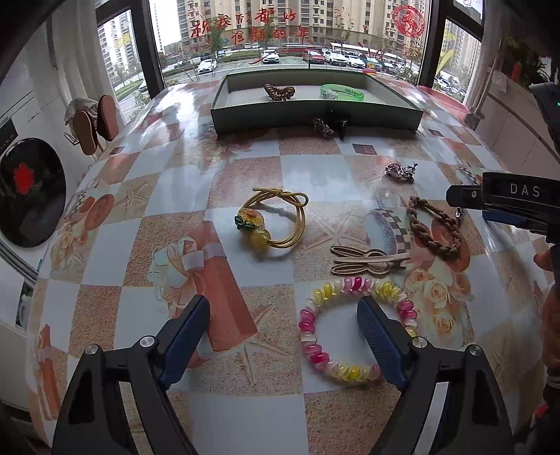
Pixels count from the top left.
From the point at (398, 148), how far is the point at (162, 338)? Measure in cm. 28.1 centimetres
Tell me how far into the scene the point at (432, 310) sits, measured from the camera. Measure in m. 0.113 metres
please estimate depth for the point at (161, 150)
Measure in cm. 22.7 centimetres
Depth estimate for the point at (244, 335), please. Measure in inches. 4.4 inches
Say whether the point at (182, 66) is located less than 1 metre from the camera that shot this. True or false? false
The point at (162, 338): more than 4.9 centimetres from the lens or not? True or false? true
